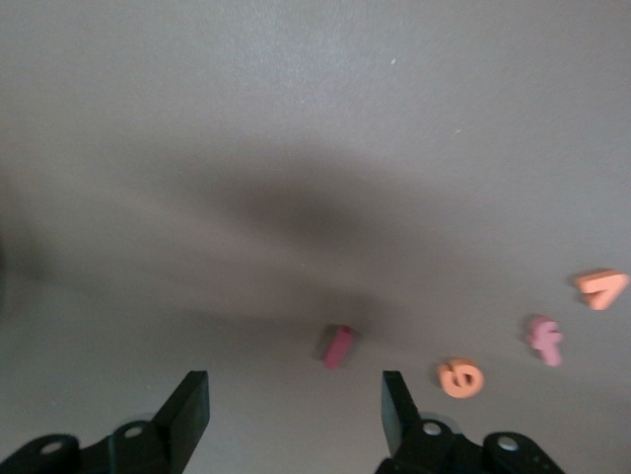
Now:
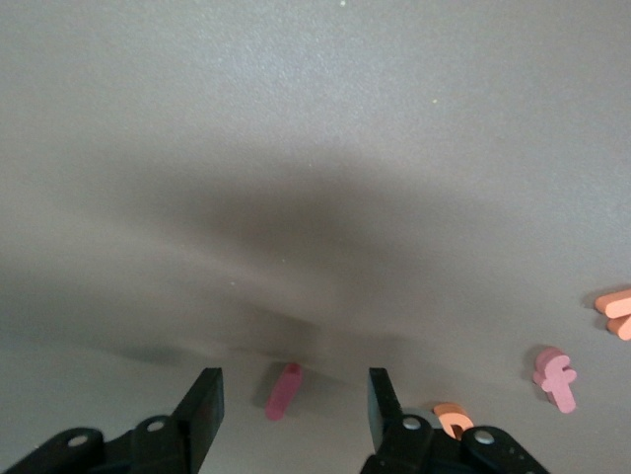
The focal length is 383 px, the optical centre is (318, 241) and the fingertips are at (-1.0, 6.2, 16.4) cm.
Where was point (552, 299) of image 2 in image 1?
[541, 278]
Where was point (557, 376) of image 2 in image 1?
[546, 338]
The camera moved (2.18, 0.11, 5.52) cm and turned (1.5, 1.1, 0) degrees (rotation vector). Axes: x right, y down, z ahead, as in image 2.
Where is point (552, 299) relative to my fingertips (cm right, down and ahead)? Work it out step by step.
Match in image 1: (541, 278)
Lens distortion: small
Without the rotation = (541, 278) rotated by (-1.5, -1.1, 0) degrees = (532, 288)
Disparity in x = 532 - 552 = -20 px
Pixels from centre = 532 - 318 = 214 px
Depth = (focal length * move right - pixels from centre * move ahead) / disparity = (383 * 2.18 - 214 * 5.52) / (-20) = (834.94 - 1181.28) / (-20) = -346.34 / (-20) = 17.3 cm
Right of the camera = (x - centre x) * depth / focal length = (552 - 318) * 17.3 / 383 = 10.6 cm
Down from the camera = (y - centre y) * depth / focal length = (299 - 241) * 17.3 / 383 = 2.6 cm
From the fingertips = (right, down, depth) - fingertips = (10.6, 2.6, 17.3) - (-1.0, 6.2, 16.4) = (11.6, -3.6, 0.9) cm
Between the fingers? no
